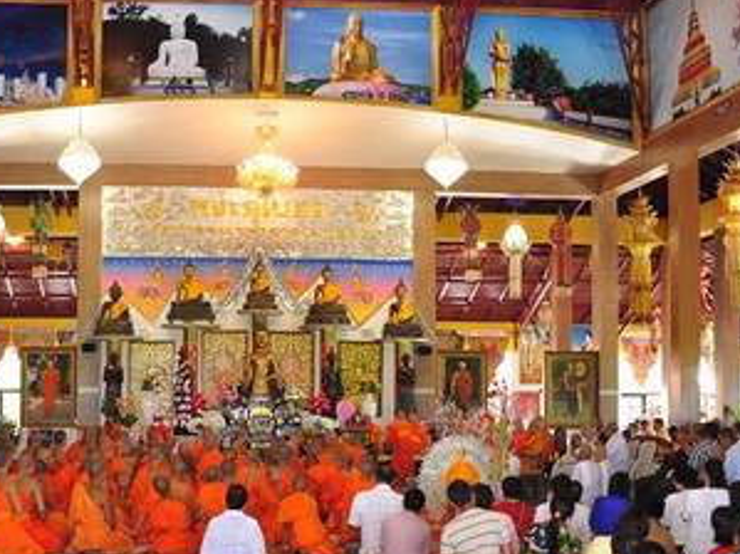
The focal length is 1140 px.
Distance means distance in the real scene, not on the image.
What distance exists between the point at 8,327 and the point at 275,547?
69.6 feet

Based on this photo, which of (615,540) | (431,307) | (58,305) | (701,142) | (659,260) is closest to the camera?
(615,540)

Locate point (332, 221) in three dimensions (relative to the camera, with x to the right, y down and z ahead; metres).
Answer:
(-0.64, -0.94, 19.47)

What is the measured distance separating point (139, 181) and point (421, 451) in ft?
24.0

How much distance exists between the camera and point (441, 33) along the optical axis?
683 inches

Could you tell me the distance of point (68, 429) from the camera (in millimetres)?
17969

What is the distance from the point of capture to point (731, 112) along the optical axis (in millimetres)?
14873

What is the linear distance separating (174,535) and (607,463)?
5147mm

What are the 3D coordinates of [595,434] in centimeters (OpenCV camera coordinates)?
(278, 196, 1433)

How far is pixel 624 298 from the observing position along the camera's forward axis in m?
29.4

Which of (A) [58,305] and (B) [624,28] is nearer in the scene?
(B) [624,28]

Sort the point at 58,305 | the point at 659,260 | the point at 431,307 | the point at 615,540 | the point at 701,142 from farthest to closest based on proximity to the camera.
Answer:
the point at 58,305 → the point at 659,260 → the point at 431,307 → the point at 701,142 → the point at 615,540

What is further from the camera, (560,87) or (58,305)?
(58,305)

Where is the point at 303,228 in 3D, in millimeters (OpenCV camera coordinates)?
(-1144, -811, 19399)

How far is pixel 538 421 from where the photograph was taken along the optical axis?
1586 centimetres

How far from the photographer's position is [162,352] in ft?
61.3

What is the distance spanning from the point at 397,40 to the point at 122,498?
962 centimetres

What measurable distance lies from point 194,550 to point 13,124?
31.5ft

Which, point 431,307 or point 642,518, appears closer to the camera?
point 642,518

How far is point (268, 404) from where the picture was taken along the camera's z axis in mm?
16946

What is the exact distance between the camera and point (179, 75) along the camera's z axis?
16.7 meters

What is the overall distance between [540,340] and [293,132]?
44.0ft

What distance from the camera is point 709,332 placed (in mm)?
27653
